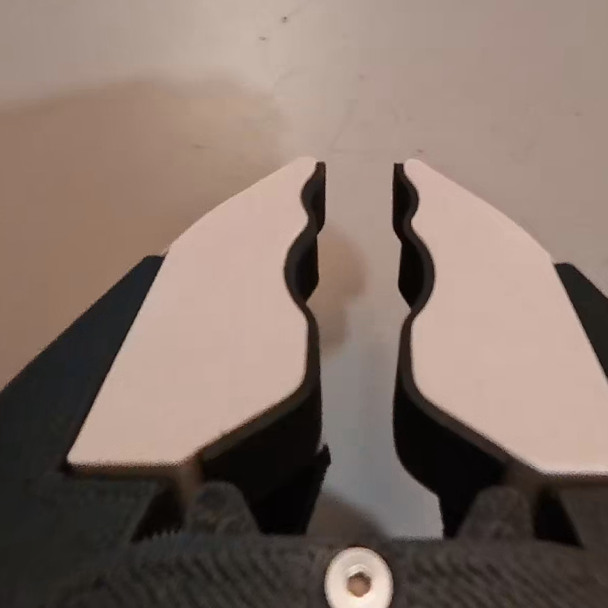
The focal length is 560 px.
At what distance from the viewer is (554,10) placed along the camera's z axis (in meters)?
0.215

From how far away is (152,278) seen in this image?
0.095 meters

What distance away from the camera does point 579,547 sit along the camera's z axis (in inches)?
2.39

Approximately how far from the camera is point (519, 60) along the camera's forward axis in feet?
0.674

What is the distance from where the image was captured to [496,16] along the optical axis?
210 millimetres

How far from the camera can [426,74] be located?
19.8 centimetres

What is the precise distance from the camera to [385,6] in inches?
8.07

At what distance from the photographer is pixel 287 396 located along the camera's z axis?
76mm

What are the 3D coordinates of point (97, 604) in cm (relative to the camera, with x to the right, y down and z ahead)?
(-1.7, 2.5, 5.7)

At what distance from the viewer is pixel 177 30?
0.190 m
